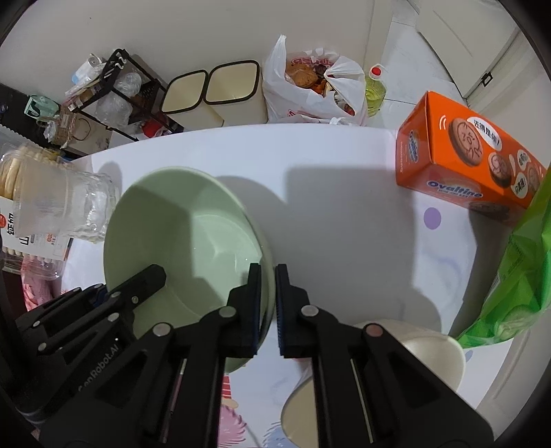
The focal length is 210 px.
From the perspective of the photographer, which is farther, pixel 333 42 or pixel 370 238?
pixel 333 42

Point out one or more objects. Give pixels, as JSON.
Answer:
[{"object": "cream bowl", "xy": [423, 348]}, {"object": "green snack bag", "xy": [517, 275]}, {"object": "orange biscuit box", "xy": [464, 155]}]

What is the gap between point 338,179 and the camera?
0.465 ft

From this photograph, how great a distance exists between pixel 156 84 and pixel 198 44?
11.73 inches

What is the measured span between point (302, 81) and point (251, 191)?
2.440 feet

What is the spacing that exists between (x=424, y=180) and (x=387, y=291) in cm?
8.1

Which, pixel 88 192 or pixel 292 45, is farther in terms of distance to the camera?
pixel 292 45

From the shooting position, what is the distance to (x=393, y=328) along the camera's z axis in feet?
0.30

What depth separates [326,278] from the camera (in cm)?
13.9

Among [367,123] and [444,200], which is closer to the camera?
[444,200]

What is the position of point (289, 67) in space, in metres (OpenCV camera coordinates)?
(0.087, -0.573, 0.667)

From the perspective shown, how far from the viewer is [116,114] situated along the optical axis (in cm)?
61.7

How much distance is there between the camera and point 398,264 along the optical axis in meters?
0.13

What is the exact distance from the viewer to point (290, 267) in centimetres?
14.5

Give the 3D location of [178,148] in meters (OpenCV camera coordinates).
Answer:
(-0.080, -0.062, 0.175)

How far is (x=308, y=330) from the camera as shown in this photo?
0.233ft

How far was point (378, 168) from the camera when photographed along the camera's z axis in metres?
0.14

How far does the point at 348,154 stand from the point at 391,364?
13.3cm
